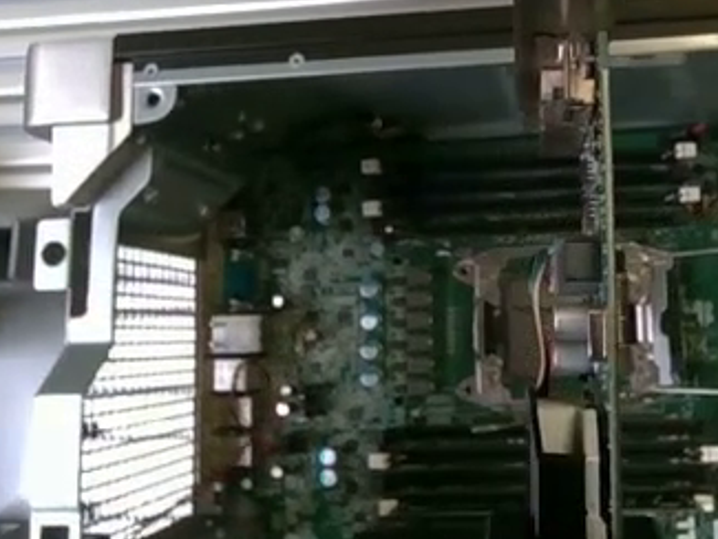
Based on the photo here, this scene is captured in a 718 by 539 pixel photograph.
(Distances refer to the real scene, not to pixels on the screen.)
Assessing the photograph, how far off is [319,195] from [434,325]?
85mm

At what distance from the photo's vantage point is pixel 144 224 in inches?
13.66

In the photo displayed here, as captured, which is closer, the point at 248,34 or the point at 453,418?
the point at 248,34

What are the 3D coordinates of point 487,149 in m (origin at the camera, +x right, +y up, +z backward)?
(0.062, 0.058, -0.415)

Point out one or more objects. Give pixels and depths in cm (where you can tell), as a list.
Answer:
- gpu (579, 314)
- CPU socket (688, 314): 38.8 cm

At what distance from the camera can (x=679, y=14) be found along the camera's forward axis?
25.3 centimetres

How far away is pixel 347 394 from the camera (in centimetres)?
42.6

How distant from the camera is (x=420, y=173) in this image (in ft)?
1.38

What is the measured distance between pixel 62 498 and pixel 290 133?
7.38 inches

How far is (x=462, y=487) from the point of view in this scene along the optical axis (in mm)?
405

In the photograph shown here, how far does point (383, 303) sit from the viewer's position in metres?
0.42

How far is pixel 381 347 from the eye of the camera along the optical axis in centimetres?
41.9

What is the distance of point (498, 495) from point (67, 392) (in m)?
0.20

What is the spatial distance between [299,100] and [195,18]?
0.17 m

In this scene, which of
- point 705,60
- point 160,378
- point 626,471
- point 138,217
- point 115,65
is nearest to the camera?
point 705,60

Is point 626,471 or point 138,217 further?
point 626,471

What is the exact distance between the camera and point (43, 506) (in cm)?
29.2

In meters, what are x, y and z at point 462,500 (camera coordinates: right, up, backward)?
(0.048, -0.105, -0.405)
